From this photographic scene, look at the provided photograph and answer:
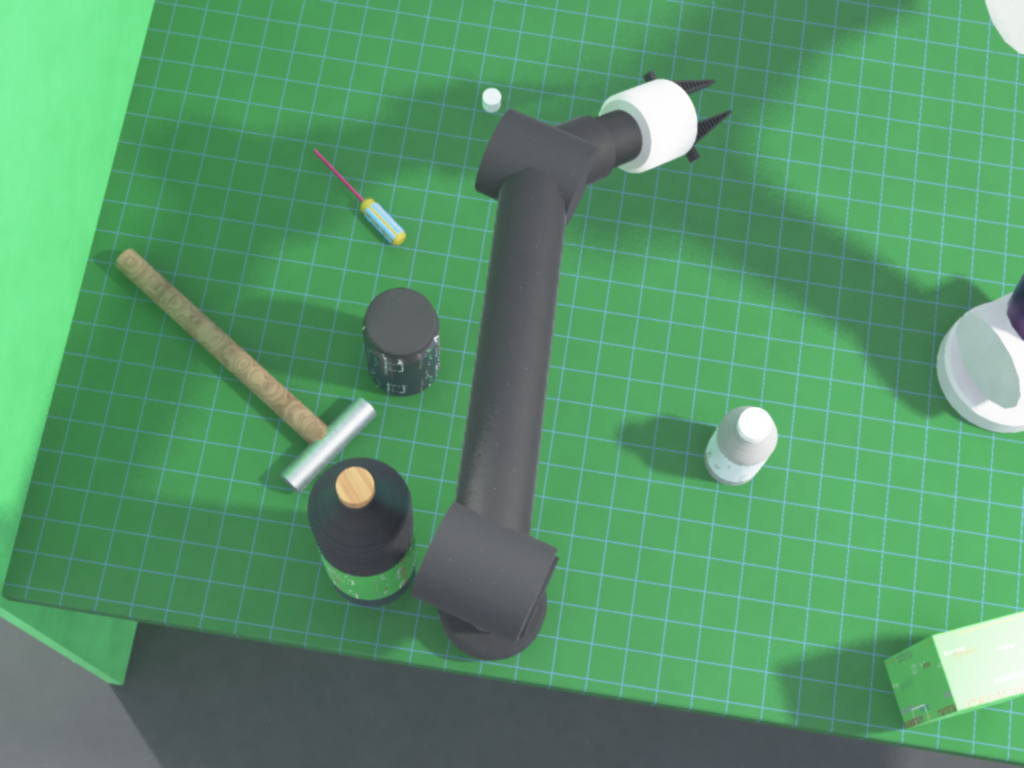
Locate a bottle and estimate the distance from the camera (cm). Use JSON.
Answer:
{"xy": [364, 530], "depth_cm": 129.6}

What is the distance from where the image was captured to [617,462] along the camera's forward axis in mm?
1596

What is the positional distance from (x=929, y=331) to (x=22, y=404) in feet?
3.00

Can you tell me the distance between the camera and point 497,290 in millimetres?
1308

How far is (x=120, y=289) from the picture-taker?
1631mm

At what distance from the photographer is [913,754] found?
2136 mm

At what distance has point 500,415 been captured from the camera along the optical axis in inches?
48.74

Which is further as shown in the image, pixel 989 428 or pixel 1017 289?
pixel 989 428

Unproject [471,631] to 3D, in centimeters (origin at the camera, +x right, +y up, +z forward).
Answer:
(-3.8, -23.4, 150.4)

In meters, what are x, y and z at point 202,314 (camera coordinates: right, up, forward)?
(-0.313, 0.070, 1.605)

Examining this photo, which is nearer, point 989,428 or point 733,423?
point 733,423

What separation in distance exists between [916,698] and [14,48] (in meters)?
0.99

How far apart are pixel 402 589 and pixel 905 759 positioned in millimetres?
931

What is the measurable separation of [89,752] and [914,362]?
3.894 ft

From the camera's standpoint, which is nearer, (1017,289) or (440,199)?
(1017,289)

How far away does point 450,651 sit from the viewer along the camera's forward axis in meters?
1.53

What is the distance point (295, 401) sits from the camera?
1.58 m

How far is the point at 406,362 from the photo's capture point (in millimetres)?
1504
